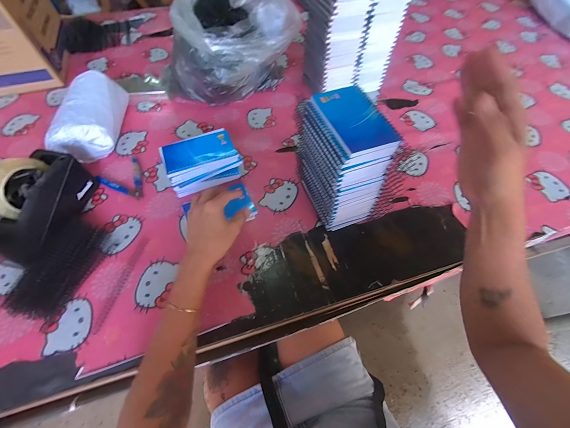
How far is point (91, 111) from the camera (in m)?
0.53
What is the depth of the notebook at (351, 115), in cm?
36.7
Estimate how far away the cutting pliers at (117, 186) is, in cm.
54.3
